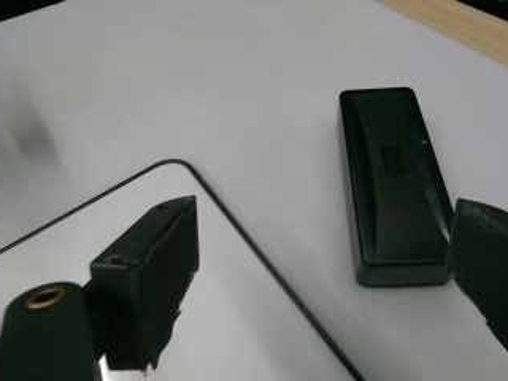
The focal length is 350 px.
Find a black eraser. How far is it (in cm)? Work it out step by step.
Location: (399, 208)
Opposite edges: (347, 192), (442, 181)
Span in the image = √((442 − 347)² + (192 − 181)²) = 96 px
Actual span ≈ 4.9 cm
Distance from the camera = focal length × actual span ÷ span in the image = 350 × 4.9 ÷ 96 = 17.9 cm
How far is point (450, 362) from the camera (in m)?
0.156
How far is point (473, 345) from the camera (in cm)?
15.9
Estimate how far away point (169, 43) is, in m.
0.328
